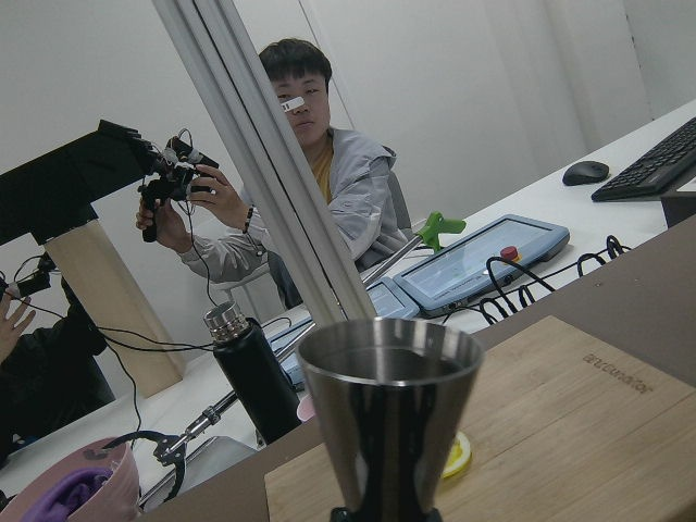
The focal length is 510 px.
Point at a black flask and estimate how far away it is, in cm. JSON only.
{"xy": [243, 352], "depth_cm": 65.9}
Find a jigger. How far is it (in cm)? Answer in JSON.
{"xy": [383, 394], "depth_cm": 11.2}
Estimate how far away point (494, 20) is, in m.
2.467
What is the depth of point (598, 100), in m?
2.178
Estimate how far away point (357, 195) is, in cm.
122.2
